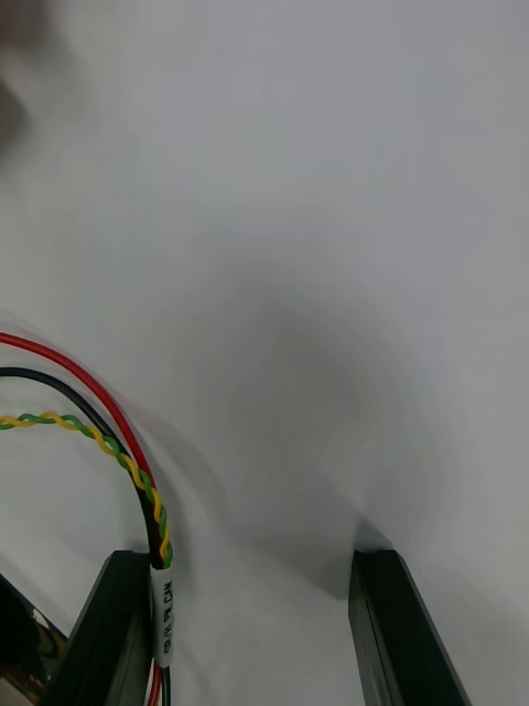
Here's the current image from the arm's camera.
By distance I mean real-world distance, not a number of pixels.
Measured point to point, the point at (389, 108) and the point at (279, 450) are 66 mm apart.
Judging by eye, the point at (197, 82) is 69 mm from the camera.
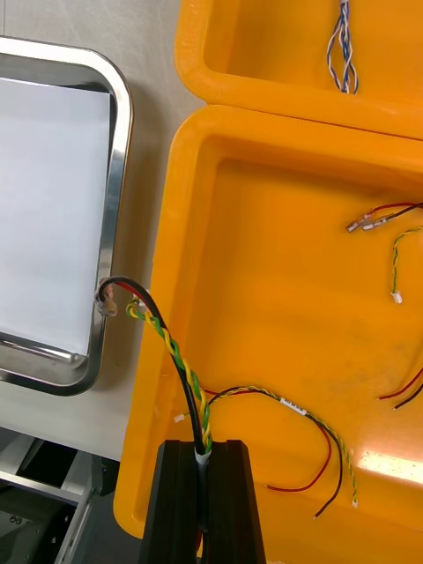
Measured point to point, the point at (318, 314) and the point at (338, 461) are 132 mm apart.
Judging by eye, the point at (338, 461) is 290 mm from the camera.
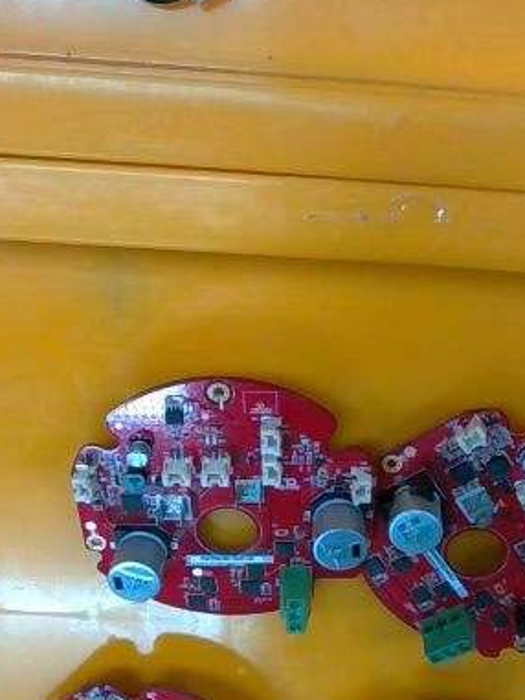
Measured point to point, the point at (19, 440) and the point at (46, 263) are 56 mm apart.
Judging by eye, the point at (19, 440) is 225 mm from the camera.
